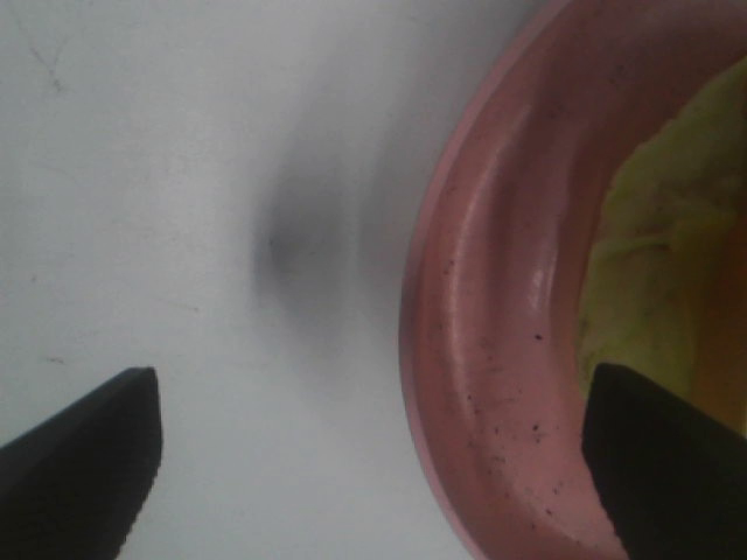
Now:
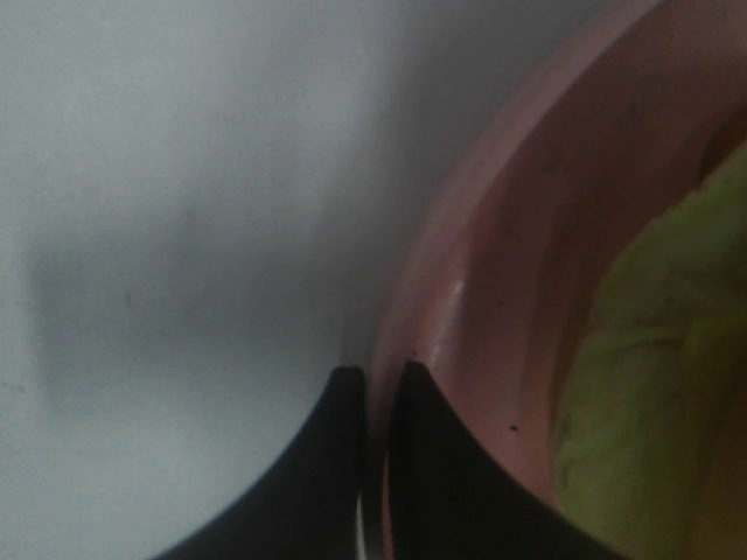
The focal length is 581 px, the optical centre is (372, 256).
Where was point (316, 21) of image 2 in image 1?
[409, 47]
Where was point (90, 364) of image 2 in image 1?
[246, 297]
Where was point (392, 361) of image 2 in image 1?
moved
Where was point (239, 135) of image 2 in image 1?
[354, 129]
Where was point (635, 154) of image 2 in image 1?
[652, 131]
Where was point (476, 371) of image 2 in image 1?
[531, 305]
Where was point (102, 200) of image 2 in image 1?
[260, 176]
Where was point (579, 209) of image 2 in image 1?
[609, 175]
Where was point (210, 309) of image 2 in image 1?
[330, 258]
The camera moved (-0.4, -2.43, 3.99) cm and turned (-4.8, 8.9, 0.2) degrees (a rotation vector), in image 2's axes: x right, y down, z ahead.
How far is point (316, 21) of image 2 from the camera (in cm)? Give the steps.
In image 1: (409, 47)
Lens distortion: small
With the camera's turn undone = (409, 47) rotated by (4.8, -8.9, -0.2) degrees = (317, -10)
Disparity in y = -10 - 21 = -31 px
Pixels from centre = -10 - 256 = -266 px
Depth = (focal length * move down - pixels from centre * move ahead) / disparity = (581 * (-2.43) - (-266) * 3.99) / (-31) = (-1411.83 - (-1061.34)) / (-31) = -350.49 / (-31) = 11.3 cm
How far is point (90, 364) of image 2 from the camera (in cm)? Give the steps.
In image 1: (246, 297)
Lens distortion: small
With the camera's turn undone = (246, 297) rotated by (4.8, -8.9, -0.2) degrees = (148, 250)
Disparity in y = 250 - 364 = -114 px
Pixels from centre = 250 - 256 = -6 px
Depth = (focal length * move down - pixels from centre * move ahead) / disparity = (581 * (-2.43) - (-6) * 3.99) / (-114) = (-1411.83 - (-23.94)) / (-114) = -1387.89 / (-114) = 12.2 cm
